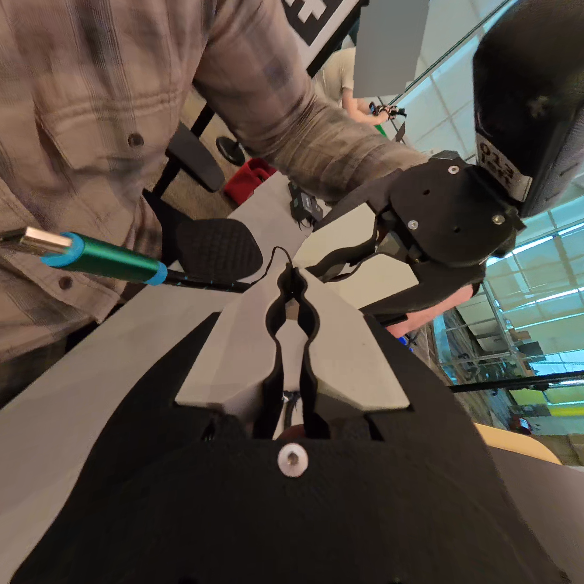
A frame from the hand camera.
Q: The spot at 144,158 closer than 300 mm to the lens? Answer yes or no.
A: Yes.
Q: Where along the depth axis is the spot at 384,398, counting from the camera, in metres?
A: Approximately 0.066 m.
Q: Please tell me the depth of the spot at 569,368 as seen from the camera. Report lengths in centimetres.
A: Approximately 430.5 cm.
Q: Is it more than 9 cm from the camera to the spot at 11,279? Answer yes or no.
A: Yes.
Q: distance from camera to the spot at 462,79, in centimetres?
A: Approximately 367.4 cm.
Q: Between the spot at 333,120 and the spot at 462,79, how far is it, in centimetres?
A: Approximately 515.6 cm.
